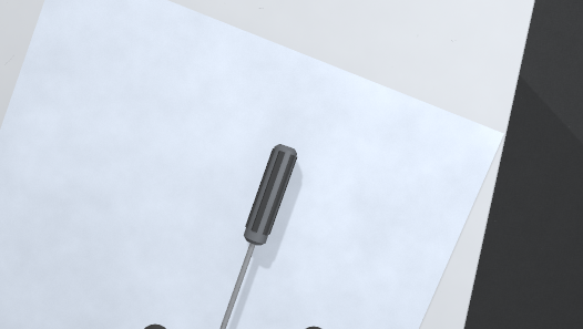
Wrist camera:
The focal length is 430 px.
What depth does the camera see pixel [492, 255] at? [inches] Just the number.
54.5
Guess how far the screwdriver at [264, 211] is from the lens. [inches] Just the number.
12.9
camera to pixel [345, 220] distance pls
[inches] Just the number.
14.0
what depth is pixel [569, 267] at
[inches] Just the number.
55.9
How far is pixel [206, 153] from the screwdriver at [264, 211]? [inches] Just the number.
2.6
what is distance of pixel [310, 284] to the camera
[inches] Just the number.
14.0
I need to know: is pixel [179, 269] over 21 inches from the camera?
nope
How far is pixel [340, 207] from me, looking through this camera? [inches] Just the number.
14.0
